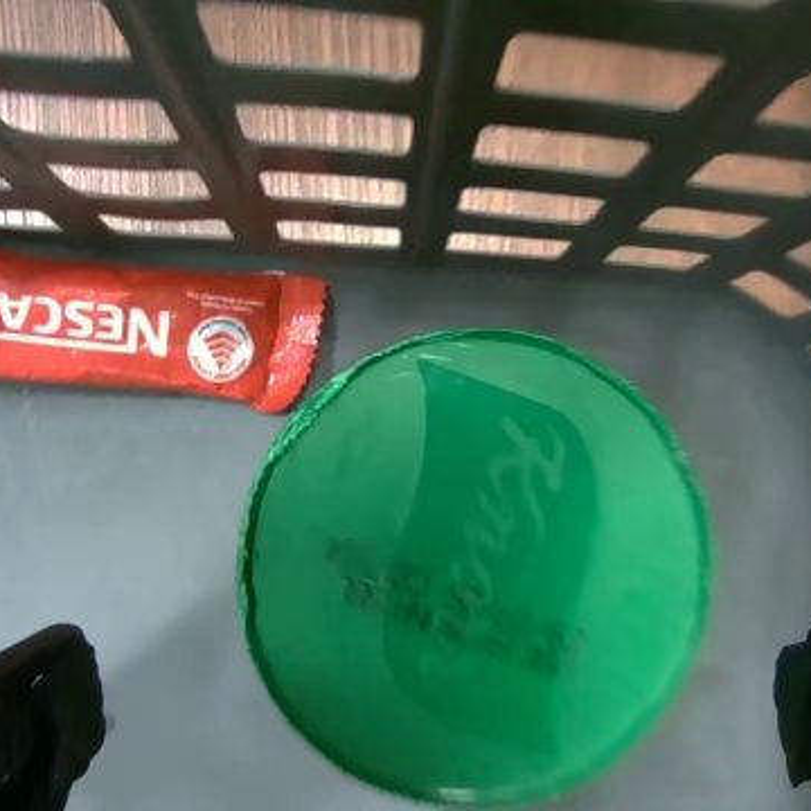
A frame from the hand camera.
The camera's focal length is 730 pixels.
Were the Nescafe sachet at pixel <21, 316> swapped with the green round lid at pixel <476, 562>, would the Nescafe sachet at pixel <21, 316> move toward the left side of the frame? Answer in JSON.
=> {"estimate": "no"}
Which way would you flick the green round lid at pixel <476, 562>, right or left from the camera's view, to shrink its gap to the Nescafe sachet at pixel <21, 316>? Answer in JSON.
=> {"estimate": "left"}
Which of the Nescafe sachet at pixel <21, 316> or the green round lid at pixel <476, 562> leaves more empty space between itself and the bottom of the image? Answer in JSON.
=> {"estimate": "the Nescafe sachet"}
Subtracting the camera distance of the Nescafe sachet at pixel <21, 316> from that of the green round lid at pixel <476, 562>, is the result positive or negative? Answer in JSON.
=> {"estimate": "negative"}
